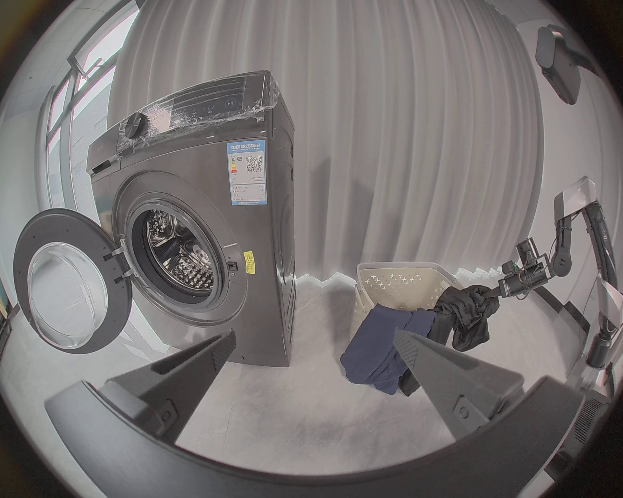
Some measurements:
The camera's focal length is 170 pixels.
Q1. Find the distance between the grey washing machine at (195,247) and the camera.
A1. ~0.667 meters

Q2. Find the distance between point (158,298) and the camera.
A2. ~0.417 meters

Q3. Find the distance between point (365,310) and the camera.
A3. ~0.465 meters

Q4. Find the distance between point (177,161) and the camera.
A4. ~0.246 meters

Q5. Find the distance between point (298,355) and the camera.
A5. ~0.619 meters

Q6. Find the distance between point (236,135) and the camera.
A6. ~0.234 meters

